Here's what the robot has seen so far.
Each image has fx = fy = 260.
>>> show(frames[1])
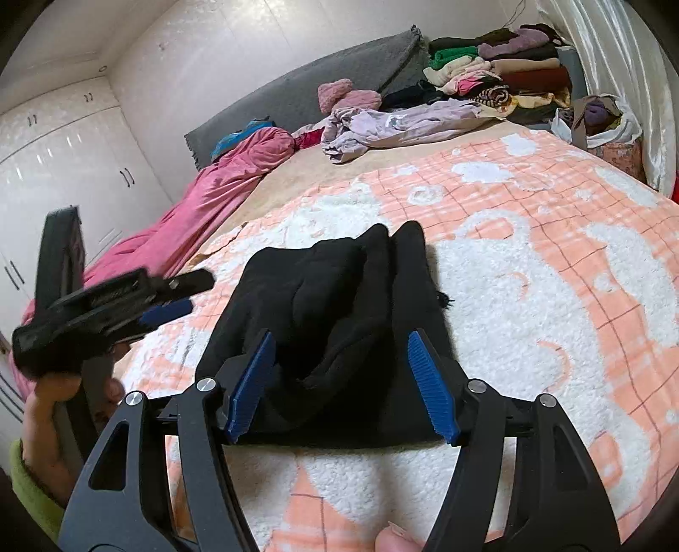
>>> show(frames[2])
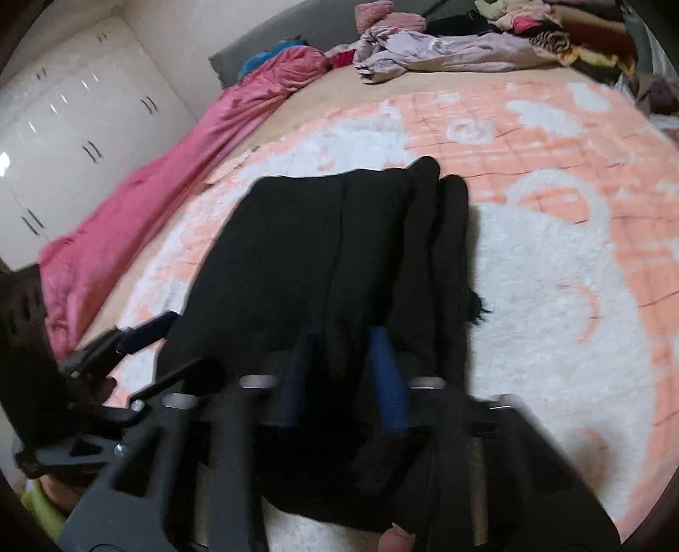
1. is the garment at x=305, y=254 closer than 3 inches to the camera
No.
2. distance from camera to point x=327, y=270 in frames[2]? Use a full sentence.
The camera is separated from point x=327, y=270 in frames[2] by 6.0 inches.
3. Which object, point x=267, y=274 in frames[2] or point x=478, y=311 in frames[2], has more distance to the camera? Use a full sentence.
Checking point x=267, y=274 in frames[2] against point x=478, y=311 in frames[2], the farther from the camera turns out to be point x=267, y=274 in frames[2].
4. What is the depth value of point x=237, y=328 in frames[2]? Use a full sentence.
The camera is separated from point x=237, y=328 in frames[2] by 5.7 inches.
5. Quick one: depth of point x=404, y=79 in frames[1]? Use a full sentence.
Looking through the camera, point x=404, y=79 in frames[1] is about 58.0 inches away.
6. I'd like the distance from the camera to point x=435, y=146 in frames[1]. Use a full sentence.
Point x=435, y=146 in frames[1] sits 24.2 inches from the camera.
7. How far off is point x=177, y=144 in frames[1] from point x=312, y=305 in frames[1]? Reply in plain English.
Straight-line distance, point x=312, y=305 in frames[1] to point x=177, y=144 in frames[1]: 111.4 inches.
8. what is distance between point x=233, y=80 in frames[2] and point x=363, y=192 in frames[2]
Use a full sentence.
The segment joining point x=233, y=80 in frames[2] and point x=363, y=192 in frames[2] has a length of 92.4 inches.
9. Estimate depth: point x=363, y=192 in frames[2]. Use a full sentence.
The camera sees point x=363, y=192 in frames[2] at a depth of 6.3 inches.
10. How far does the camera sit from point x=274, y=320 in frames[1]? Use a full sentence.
Seen from the camera, point x=274, y=320 in frames[1] lies at a depth of 7.6 inches.
